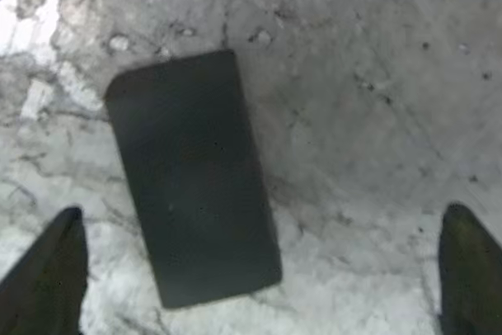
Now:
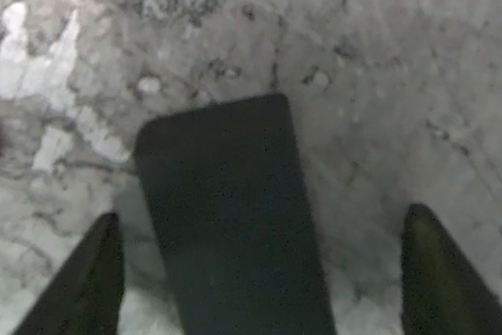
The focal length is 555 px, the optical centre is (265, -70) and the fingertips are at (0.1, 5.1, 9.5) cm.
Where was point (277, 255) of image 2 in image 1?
[227, 188]
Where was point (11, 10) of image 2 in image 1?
out of view
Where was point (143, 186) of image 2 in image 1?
[114, 132]
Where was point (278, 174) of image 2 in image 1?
[228, 122]
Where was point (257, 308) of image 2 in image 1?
[212, 242]
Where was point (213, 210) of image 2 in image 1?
[173, 154]
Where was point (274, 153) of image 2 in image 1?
[225, 103]
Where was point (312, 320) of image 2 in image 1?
[261, 254]
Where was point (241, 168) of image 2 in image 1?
[197, 117]
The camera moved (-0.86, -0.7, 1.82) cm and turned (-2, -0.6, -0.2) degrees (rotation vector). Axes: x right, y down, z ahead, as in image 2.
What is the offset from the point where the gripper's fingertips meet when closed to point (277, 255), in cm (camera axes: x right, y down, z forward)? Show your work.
In image 1: (227, 188)
Lens distortion: small
Without the rotation = (227, 188) rotated by (2, 0.6, 0.2) degrees = (233, 165)
Shift in y = 165 - 255 = -90 px
Pixels from centre = 165 - (-70) = 235 px
Depth = (focal length * move down - pixels from centre * move ahead) / shift = (555 * (-0.7) - 235 * 1.82) / (-90) = (-388.5 - 427.7) / (-90) = -816.2 / (-90) = 9.1 cm
Right of the camera: about 0.2 cm
Down from the camera: about 5.0 cm
From the fingertips = (right, down, depth) - fingertips = (0.2, 5.0, 9.1) - (0.1, 5.1, 9.5) = (0.1, -0.1, -0.4) cm
Between the fingers? yes
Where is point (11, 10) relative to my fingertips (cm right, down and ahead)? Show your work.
In image 1: out of view, so can't triangulate
Estimated depth: about 8.9 cm
Right of the camera = (x - centre x) * depth / focal length = (11 - 265) * 8.9 / 555 = -4.1 cm
Down from the camera = (y - centre y) * depth / focal length = (10 - (-70)) * 8.9 / 555 = 1.3 cm
From the fingertips = (right, down, depth) - fingertips = (-4.1, 1.3, 8.9) - (0.1, 5.1, 9.5) = (-4.2, -3.8, -0.6) cm
Between the fingers? no
